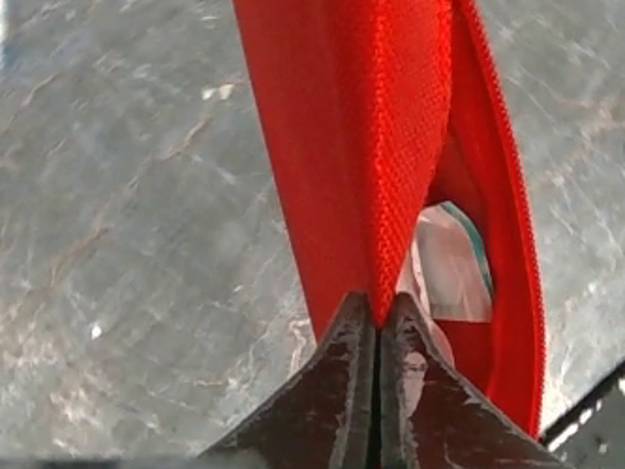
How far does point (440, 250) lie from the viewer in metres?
0.174

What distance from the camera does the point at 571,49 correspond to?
14.62 inches

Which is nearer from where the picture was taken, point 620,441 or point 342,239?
point 342,239

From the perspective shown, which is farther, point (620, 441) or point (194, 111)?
point (620, 441)

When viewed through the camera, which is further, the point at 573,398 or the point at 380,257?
the point at 573,398

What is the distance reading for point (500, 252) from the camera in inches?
6.73

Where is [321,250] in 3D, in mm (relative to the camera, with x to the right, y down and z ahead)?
(2, 3, 144)

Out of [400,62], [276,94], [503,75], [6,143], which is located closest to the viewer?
[400,62]

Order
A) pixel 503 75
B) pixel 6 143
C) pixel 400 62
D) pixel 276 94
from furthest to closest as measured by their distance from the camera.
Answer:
pixel 503 75, pixel 6 143, pixel 276 94, pixel 400 62

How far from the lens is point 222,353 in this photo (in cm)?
34.5

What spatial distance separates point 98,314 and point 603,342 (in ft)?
0.746

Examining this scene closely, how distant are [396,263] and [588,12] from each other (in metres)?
0.299

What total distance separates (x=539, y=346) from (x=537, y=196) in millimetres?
203

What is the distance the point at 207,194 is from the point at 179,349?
65 millimetres

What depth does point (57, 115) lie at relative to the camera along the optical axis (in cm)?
33.2

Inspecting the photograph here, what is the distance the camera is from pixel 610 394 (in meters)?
0.377

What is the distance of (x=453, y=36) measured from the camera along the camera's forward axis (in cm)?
14.0

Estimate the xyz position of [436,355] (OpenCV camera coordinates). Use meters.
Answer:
(0.016, 0.016, 0.106)

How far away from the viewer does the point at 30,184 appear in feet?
1.084

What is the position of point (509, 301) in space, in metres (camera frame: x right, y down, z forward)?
(0.043, 0.015, 0.176)

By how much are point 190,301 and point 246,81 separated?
95 mm

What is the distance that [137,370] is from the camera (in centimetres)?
33.9

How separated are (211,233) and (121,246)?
3.6cm
